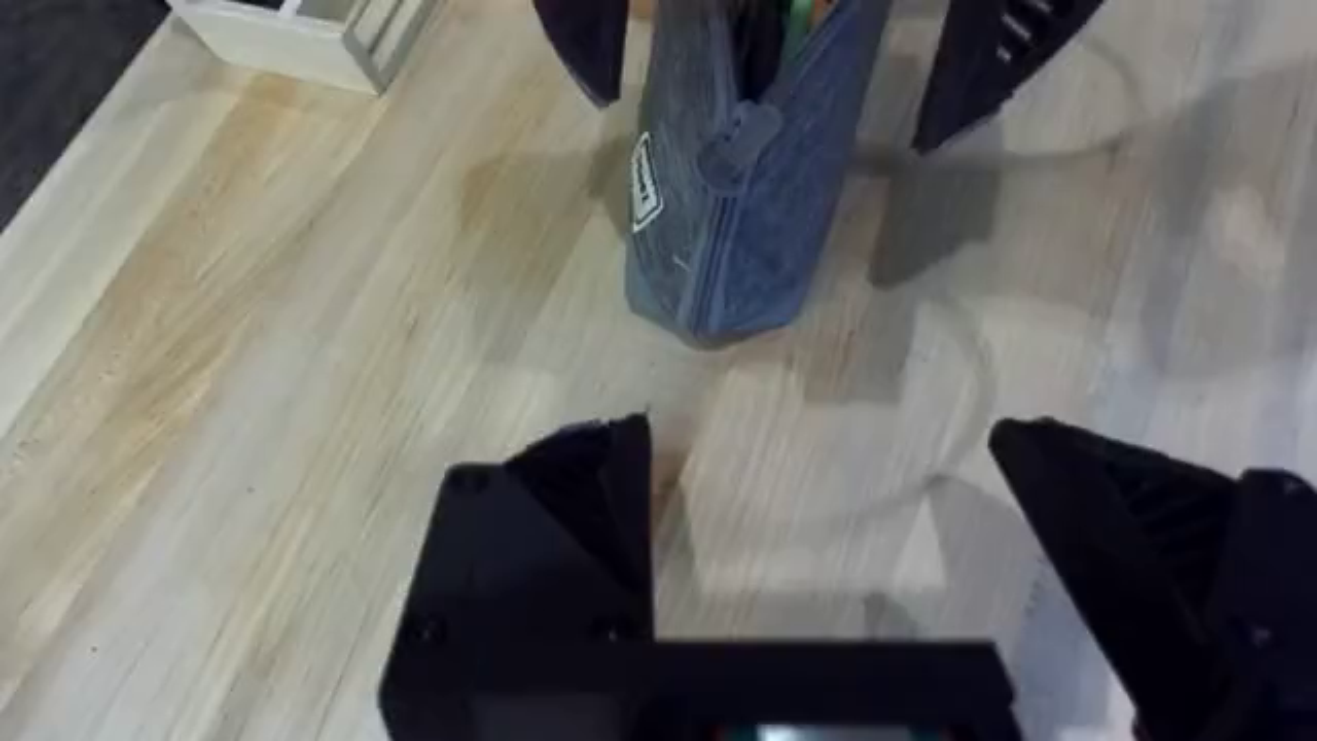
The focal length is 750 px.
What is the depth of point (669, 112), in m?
0.28
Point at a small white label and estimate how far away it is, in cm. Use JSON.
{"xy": [647, 198], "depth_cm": 30.3}
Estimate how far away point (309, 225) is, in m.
0.38
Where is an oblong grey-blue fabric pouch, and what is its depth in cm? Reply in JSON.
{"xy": [737, 161], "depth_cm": 25.3}
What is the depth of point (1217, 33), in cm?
34.0
